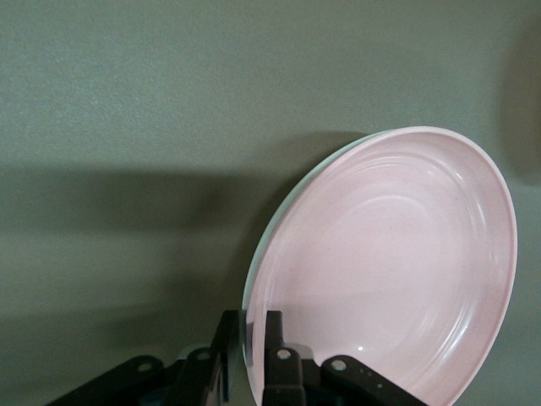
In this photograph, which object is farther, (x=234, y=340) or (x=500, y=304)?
(x=500, y=304)

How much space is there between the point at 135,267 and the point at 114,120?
0.07 m

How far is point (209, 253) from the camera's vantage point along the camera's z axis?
172 mm

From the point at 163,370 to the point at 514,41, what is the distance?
11.42 inches

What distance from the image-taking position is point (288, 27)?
16.7 centimetres

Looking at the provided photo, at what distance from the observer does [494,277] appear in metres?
0.23

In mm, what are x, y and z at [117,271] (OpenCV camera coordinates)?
(-75, 31, 157)

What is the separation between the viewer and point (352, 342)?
208 millimetres

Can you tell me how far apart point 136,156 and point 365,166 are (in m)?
0.12

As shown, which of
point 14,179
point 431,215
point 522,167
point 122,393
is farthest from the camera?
point 522,167

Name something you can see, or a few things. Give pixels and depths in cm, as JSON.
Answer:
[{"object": "dull brown table", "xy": [168, 101], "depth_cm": 15.3}]

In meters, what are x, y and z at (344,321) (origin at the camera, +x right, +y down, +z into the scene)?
(0.044, 0.071, 0.203)

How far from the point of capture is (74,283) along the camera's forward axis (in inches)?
5.96

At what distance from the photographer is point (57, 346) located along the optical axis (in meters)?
0.15

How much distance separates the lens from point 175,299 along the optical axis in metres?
0.17

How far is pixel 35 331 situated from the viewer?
0.489 feet

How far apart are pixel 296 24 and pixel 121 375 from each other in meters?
0.17

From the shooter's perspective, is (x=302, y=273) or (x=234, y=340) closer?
(x=234, y=340)
